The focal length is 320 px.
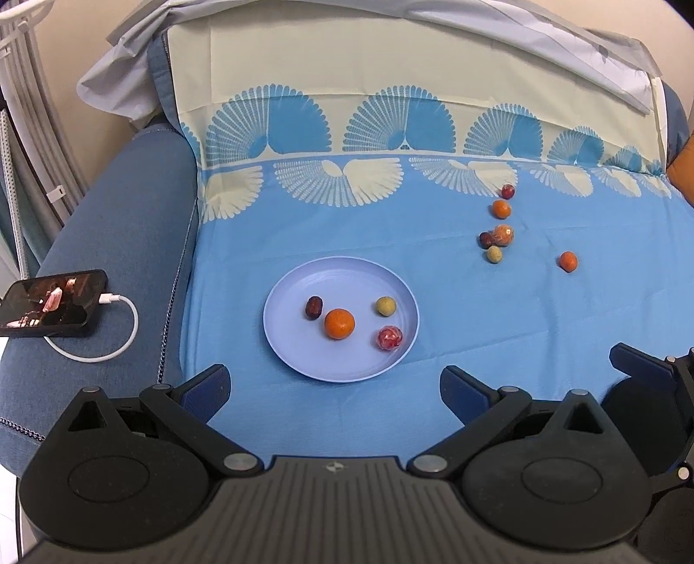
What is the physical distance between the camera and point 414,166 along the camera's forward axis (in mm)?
672

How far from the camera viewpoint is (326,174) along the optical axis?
2.126 ft

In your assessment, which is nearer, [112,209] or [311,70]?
[112,209]

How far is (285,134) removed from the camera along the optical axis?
0.609m

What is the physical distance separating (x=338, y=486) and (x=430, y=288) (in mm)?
434

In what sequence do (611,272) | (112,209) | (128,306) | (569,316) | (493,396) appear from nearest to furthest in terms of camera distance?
(493,396)
(128,306)
(112,209)
(569,316)
(611,272)

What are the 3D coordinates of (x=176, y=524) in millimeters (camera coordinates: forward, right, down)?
(38, -27, 40)

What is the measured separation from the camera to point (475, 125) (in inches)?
26.07

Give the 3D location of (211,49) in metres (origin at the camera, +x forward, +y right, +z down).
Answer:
(0.475, -0.252, -0.478)

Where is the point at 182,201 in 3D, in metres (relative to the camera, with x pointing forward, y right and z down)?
(0.495, -0.268, -0.151)

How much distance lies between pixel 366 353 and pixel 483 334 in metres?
0.164

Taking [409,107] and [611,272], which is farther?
[409,107]

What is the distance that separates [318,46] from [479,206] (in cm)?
46.3

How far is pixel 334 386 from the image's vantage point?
0.364 meters

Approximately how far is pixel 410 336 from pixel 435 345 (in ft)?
0.130

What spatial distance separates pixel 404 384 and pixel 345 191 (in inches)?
15.87

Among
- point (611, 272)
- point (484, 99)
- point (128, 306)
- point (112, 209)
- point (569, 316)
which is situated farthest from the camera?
point (484, 99)

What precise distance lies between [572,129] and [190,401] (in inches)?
41.85

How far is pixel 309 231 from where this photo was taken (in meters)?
0.552

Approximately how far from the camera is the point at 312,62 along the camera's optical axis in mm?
532

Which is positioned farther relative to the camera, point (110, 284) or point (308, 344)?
point (308, 344)

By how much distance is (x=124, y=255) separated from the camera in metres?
0.326

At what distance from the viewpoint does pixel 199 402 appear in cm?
10.4
